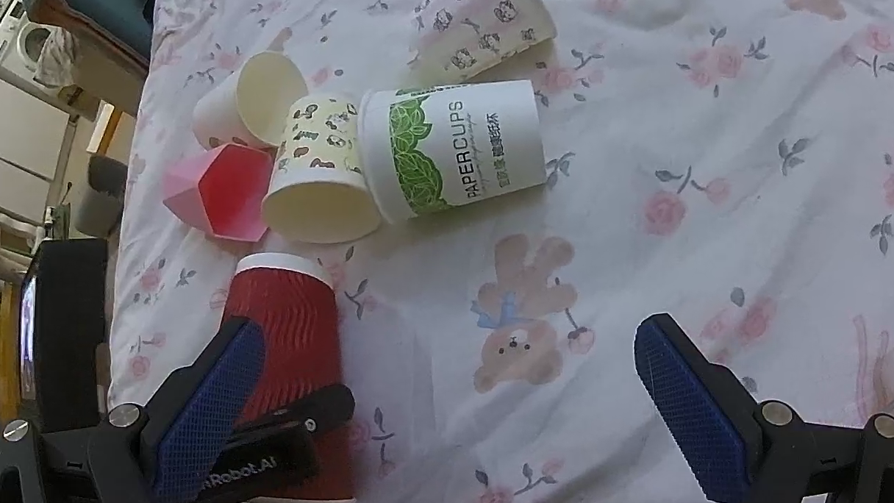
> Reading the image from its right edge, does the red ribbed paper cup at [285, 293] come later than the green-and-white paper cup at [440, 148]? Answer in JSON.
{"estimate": "yes"}
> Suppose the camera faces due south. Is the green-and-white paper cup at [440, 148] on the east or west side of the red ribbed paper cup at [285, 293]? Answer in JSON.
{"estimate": "west"}
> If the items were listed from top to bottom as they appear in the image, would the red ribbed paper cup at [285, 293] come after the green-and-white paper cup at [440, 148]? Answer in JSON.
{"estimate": "yes"}
